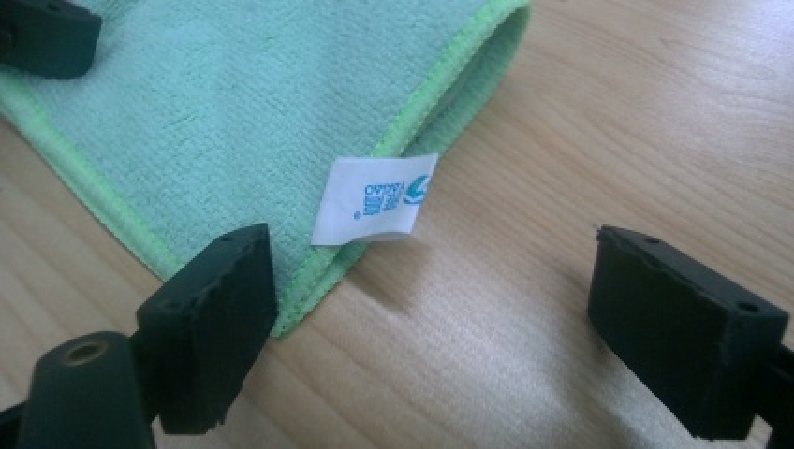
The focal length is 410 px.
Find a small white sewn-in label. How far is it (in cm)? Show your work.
Location: (375, 186)
Opposite edges: (372, 158), (376, 240)
Size in the image = sqrt((376 - 372)^2 + (240 - 158)^2) = 82 px
Actual size: about 1.8 cm
Depth = focal length * actual size / size in the image = 410 * 1.8 / 82 = 9.0 cm
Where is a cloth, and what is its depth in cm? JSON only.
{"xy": [233, 92], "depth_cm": 10.6}
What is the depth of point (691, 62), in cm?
13.8
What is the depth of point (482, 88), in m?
0.110
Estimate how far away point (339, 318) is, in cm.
10.2
